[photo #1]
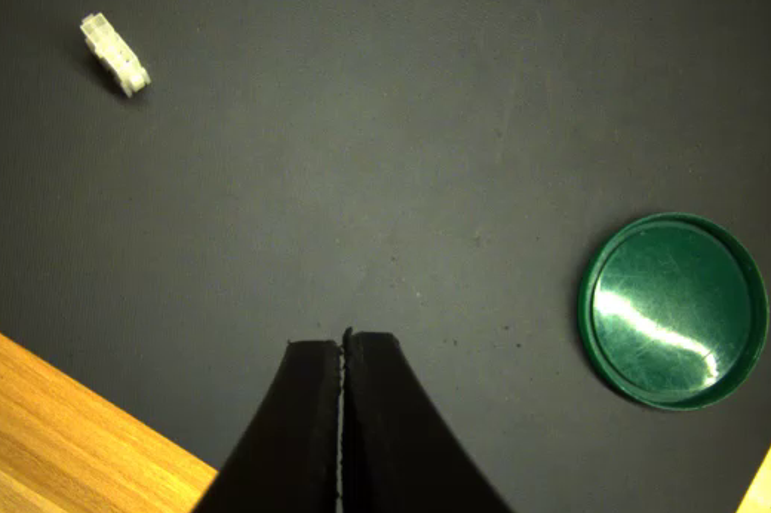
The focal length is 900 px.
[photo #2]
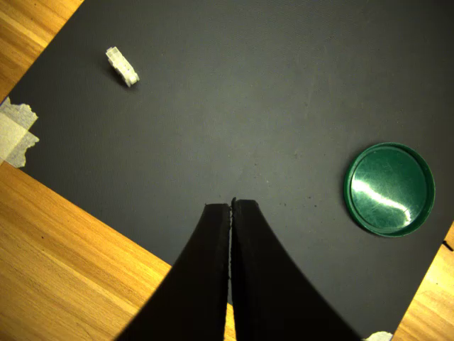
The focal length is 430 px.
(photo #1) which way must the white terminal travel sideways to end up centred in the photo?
Right.
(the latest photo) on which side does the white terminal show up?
Left.
